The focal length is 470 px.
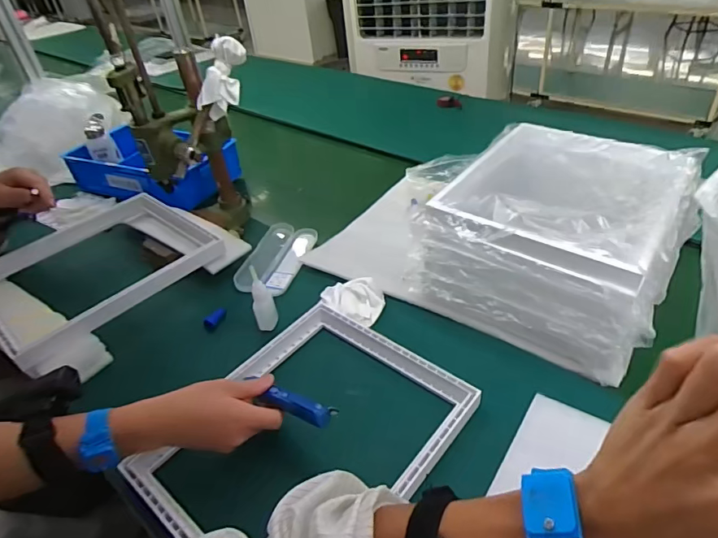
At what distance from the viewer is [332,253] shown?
32.78 inches

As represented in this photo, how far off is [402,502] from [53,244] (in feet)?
2.47

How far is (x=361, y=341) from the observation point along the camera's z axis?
2.134 feet

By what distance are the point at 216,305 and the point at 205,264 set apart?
0.07m

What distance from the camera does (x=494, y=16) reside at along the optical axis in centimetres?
154.1

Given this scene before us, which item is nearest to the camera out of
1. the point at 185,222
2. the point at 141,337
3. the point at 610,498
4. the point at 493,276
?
the point at 610,498

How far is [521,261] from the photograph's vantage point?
1.861 feet

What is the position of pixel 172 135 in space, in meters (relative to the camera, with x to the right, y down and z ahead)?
(-0.302, -0.218, 0.780)

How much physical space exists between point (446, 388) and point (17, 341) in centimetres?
55.2

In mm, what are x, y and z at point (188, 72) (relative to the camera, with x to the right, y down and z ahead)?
(-275, -318, 773)

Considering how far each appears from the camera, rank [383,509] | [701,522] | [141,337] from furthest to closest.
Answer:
[141,337] → [383,509] → [701,522]

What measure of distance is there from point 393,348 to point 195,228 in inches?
15.49

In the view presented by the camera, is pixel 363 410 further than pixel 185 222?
No

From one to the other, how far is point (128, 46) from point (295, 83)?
791 millimetres

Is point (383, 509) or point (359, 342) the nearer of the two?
point (383, 509)

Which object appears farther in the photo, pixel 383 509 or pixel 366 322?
pixel 366 322

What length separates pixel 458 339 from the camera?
0.66 m

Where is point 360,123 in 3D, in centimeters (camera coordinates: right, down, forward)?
(0.7, -47.1, 152.0)

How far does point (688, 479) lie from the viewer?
0.19m

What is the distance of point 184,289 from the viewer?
0.75 m

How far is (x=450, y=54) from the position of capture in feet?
5.40

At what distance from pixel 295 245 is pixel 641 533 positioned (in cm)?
71.3

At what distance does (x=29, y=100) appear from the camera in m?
1.06
